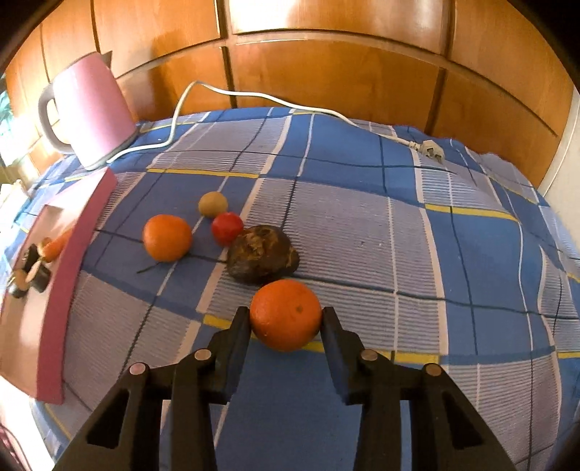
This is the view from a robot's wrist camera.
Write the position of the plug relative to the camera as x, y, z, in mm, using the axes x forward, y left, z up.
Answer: (229, -196, 142)
